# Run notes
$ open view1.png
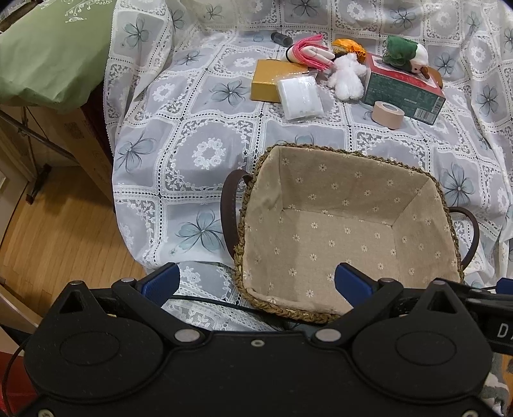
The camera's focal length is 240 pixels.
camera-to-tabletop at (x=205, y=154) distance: 30.0cm
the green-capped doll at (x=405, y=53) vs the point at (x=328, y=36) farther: The point at (x=328, y=36)
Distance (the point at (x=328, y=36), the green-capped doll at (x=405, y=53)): 27.8cm
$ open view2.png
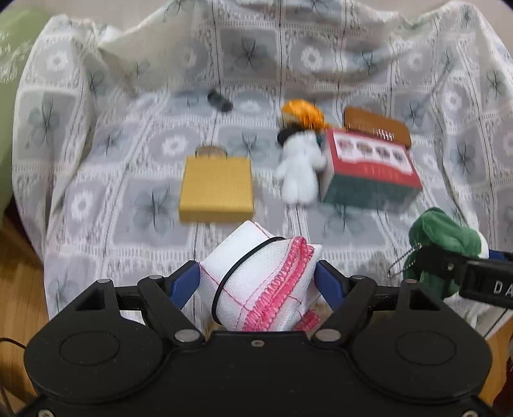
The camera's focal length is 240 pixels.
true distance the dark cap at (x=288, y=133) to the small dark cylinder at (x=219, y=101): 16.6cm
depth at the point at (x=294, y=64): 39.5cm
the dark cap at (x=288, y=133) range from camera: 36.5cm
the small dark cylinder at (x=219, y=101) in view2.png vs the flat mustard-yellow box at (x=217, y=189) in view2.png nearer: The flat mustard-yellow box
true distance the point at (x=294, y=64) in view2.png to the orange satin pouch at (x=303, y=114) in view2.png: 12.1cm
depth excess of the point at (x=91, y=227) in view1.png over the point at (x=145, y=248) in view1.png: 62.9cm
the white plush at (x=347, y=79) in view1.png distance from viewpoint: 33.6cm
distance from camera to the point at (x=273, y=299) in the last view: 11.3cm
